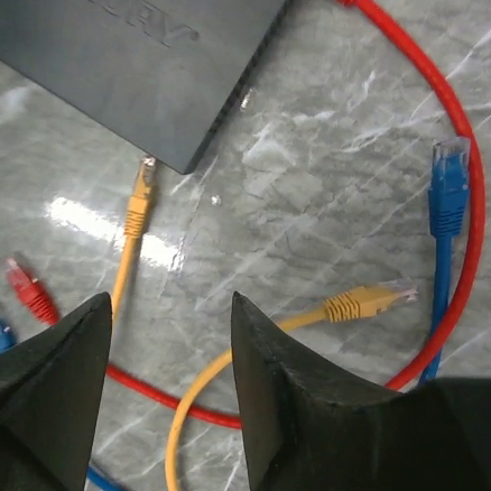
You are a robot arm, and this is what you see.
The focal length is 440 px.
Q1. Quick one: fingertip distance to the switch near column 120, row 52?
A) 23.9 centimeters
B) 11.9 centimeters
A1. B

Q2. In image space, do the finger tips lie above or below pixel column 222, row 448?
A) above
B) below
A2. A

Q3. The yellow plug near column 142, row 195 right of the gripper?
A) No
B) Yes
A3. A

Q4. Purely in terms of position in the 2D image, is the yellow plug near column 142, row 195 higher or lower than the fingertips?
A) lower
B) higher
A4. B

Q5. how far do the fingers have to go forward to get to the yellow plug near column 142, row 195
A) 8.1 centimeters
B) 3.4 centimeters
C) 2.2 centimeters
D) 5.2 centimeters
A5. A

